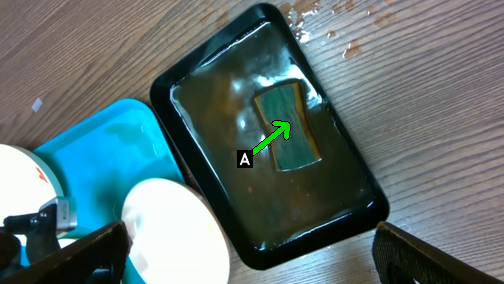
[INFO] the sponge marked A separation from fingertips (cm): 23.2
